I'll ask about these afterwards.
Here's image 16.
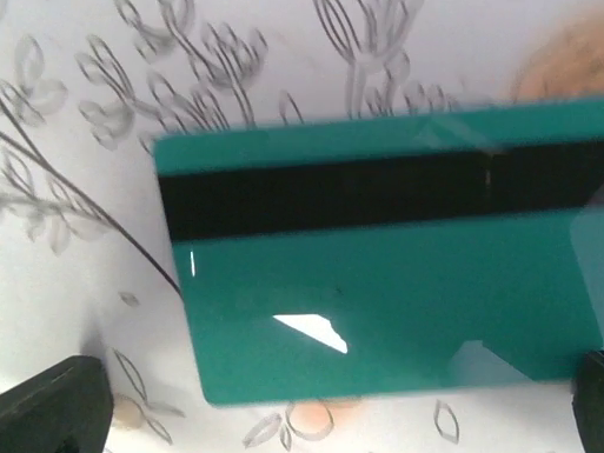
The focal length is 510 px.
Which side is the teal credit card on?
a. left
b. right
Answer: b
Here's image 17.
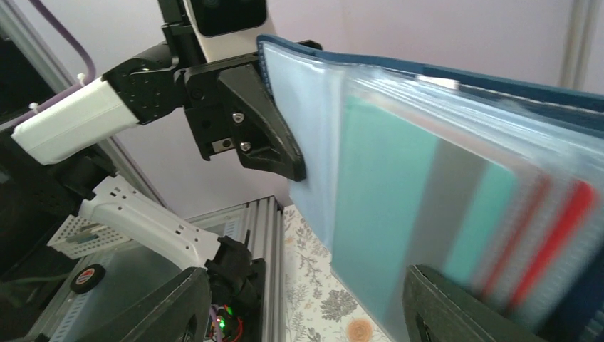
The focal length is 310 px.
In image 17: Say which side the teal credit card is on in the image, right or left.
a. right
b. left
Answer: a
